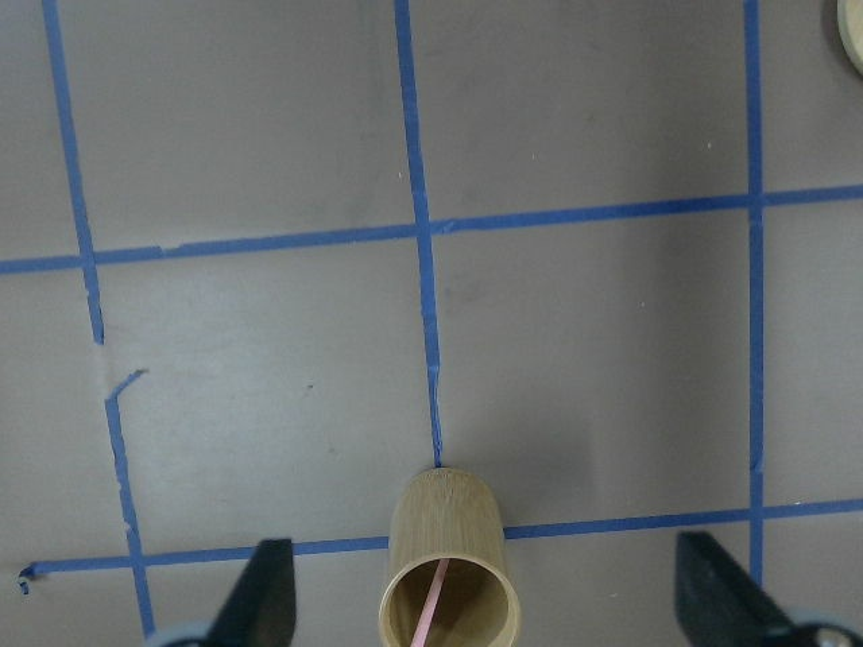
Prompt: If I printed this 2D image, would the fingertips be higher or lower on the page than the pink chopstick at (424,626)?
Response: higher

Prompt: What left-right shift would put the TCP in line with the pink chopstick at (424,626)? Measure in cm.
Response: 1.9cm left

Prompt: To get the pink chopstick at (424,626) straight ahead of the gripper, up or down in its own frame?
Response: down

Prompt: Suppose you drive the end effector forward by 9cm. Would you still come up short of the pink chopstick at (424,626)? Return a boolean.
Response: true

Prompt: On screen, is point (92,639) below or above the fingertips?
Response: below

